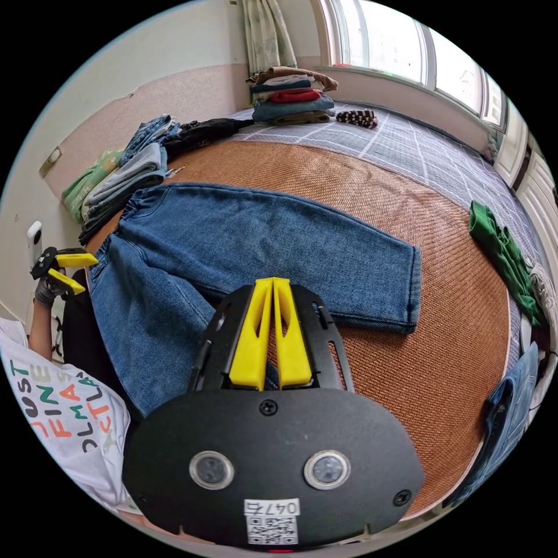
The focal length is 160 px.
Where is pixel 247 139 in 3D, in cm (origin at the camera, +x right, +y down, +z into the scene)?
(-16.4, -74.8, 63.7)

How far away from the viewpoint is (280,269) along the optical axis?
28.9cm

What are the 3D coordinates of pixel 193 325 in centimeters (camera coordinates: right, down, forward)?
(-13.1, 6.1, 22.3)

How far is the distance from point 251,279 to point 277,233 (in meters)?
0.11

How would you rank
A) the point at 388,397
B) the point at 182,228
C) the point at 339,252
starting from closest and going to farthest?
the point at 388,397 → the point at 339,252 → the point at 182,228

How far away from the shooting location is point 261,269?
29.3 centimetres

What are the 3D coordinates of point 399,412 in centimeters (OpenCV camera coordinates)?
(19.4, 20.7, 17.3)

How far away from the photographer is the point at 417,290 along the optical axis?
0.757 ft

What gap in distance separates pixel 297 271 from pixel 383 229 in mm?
241

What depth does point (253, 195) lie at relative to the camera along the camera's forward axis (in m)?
0.38

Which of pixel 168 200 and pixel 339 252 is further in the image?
pixel 168 200

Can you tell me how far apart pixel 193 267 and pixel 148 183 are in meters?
0.71

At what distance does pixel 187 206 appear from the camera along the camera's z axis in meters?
0.40

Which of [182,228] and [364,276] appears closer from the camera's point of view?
[364,276]

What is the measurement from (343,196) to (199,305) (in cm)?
42.2

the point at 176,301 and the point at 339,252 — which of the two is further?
the point at 339,252

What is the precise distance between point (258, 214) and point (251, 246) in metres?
0.10

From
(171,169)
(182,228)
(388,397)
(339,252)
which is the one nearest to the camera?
(388,397)

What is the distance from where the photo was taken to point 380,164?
0.46 m

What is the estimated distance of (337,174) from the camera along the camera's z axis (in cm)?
42.8

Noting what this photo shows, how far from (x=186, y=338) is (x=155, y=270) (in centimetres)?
13.8

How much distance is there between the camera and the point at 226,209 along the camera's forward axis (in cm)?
38.1

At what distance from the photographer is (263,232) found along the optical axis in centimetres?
32.6
